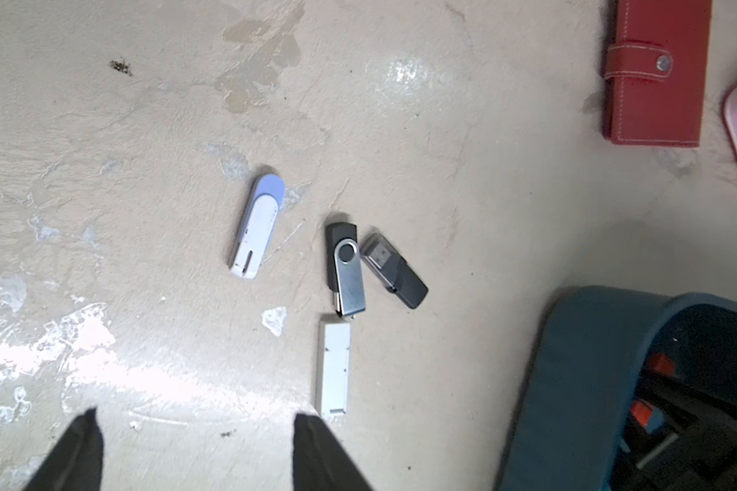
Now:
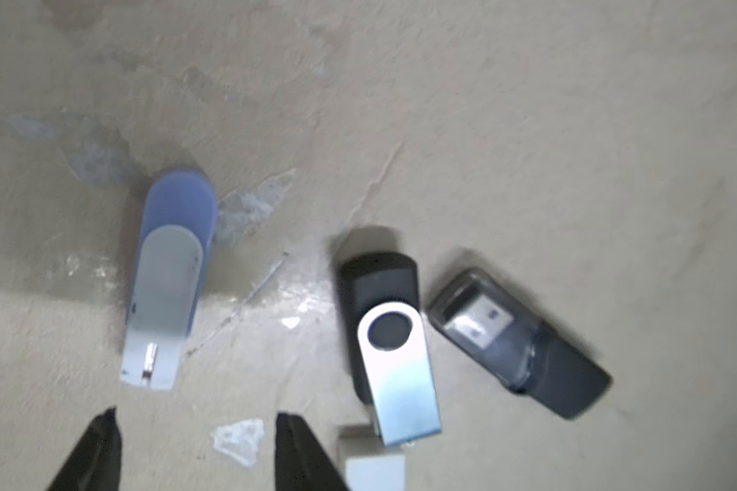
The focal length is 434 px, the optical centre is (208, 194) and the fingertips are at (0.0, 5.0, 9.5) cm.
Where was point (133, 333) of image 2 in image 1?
[242, 245]
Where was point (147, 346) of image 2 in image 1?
[246, 253]
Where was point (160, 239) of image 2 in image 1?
[262, 201]
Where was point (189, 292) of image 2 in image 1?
[268, 230]
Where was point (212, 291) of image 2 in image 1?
[273, 234]
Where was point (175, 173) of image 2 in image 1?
[269, 174]
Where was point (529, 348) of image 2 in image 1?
[396, 270]
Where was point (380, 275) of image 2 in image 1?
[342, 227]
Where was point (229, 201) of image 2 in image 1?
[284, 192]
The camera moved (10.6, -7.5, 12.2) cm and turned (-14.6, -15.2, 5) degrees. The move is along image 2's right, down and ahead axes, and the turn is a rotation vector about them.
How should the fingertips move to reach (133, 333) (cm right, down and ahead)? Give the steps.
Same point in image 1: (242, 245)
Lens distortion: small
With the camera's turn undone = (242, 245) rotated by (14.6, 15.2, -5) degrees = (364, 124)
Disparity in x = 364 - 133 = 231 px
Pixels from centre = 364 - 208 = 156 px
Depth = (focal length × move right - pixels from centre × move ahead) / disparity = (434 × 10.6 - 156 × 12.2) / 231 = (4600.4 - 1903.2) / 231 = 2697.2 / 231 = 11.7 cm
Right of the camera ≈ -2.0 cm
Down from the camera ≈ 3.5 cm
Offset = (right, down, depth) - fingertips = (-2.0, 3.5, 11.7) - (0.0, 5.0, 9.5) = (-2.0, -1.5, 2.2) cm
Between the fingers? no
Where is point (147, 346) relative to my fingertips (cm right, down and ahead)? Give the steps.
Same point in image 1: (246, 253)
Lens distortion: small
With the camera's turn undone = (246, 253) rotated by (14.6, 15.2, -5) degrees = (369, 132)
Disparity in x = 369 - 147 = 222 px
Pixels from centre = 369 - 208 = 161 px
Depth = (focal length × move right - pixels from centre × move ahead) / disparity = (434 × 10.6 - 161 × 12.2) / 222 = (4600.4 - 1964.2) / 222 = 2636.2 / 222 = 11.9 cm
Right of the camera ≈ -1.7 cm
Down from the camera ≈ 3.9 cm
Offset = (right, down, depth) - fingertips = (-1.7, 3.9, 11.9) - (0.0, 5.0, 9.5) = (-1.7, -1.1, 2.4) cm
Between the fingers? no
